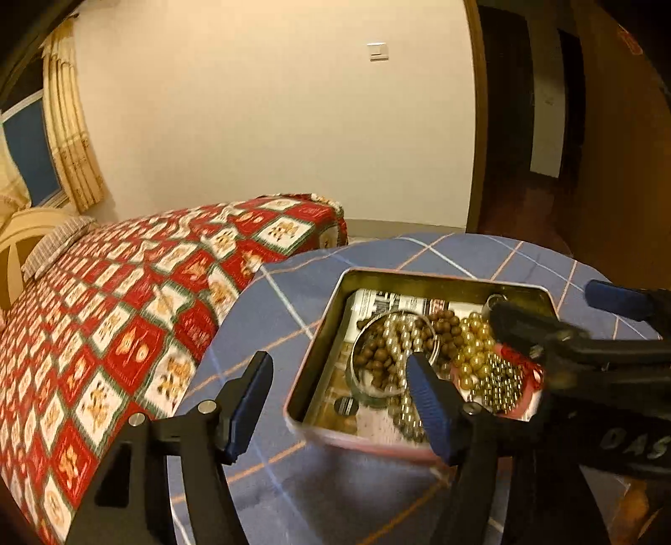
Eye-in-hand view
Query: How much distance separates the camera from the spot at (297, 137)? In cm, please. Round it.
Result: 120 cm
Query: Has the wall at (272, 126) got more than 100 cm of space between it and the camera? Return a boolean.
Result: true
Query: Find the real distance, not the image one, between the tin at (361, 440) and the wall at (272, 126). In cm, please. Round it.
Result: 149 cm
Query: is the camera less than 200 cm away from the spot at (347, 162)
Return a boolean.
Result: true
Query: How far away does the tin at (361, 440) sit from the point where this was shot? In cm, please. Round it.
Result: 12 cm
